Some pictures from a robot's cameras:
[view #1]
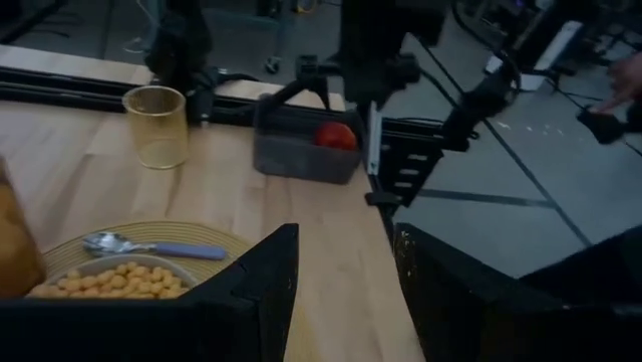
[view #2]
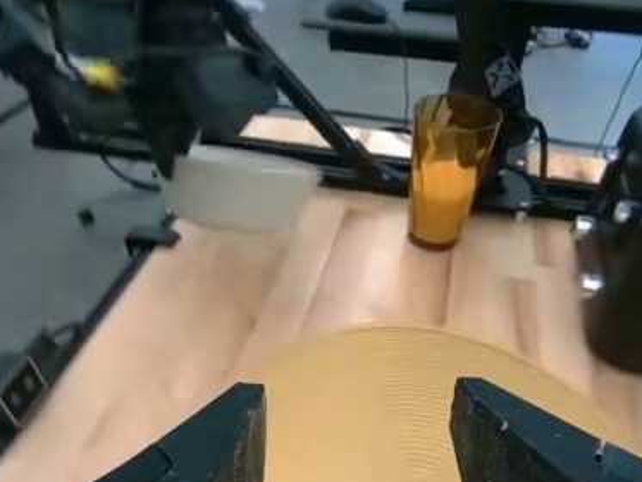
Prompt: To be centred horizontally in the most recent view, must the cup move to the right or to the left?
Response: left

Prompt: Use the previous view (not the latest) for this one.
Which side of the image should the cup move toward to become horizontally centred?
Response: right

